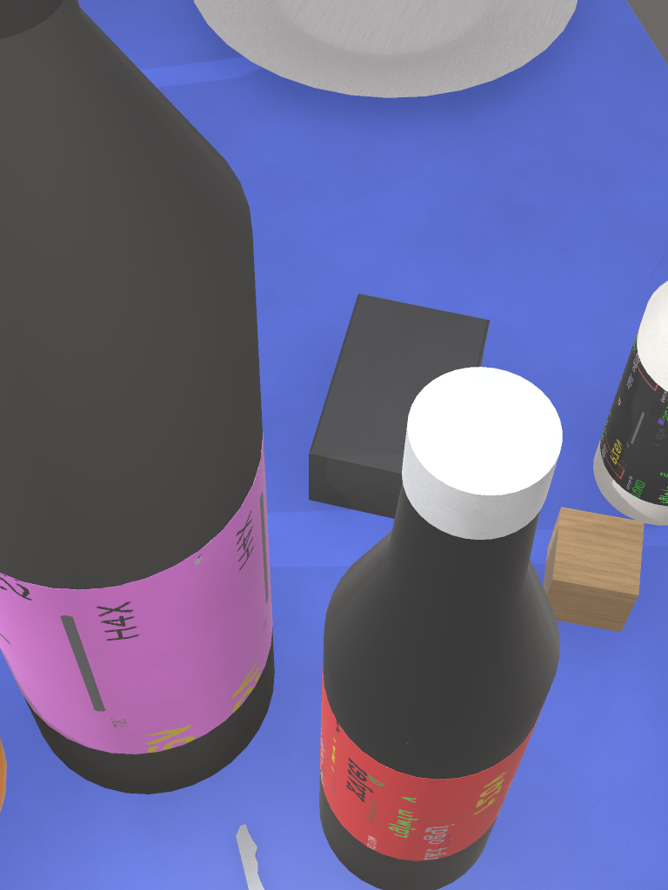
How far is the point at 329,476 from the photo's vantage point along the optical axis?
487 mm

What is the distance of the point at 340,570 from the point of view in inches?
19.25

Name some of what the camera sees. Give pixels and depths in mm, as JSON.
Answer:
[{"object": "block", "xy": [593, 568], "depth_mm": 457}]

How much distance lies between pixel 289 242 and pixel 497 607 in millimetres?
331

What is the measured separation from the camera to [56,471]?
10.47 inches

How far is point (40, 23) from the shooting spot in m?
0.21

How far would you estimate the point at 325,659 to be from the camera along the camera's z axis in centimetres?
32.4

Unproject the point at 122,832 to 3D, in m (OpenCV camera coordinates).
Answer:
(-0.072, 0.131, 0.433)

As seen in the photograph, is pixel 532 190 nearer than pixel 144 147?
No

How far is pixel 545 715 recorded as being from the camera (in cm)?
45.8

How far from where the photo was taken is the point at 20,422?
0.822ft

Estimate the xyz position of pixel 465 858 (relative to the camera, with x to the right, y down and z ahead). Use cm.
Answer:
(4.2, 13.1, 40.6)

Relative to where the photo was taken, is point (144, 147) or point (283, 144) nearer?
point (144, 147)

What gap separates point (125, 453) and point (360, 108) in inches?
15.94

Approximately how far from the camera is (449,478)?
0.24 metres

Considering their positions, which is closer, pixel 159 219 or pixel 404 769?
pixel 159 219

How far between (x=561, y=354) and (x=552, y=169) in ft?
0.36

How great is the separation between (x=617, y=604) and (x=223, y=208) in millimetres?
257
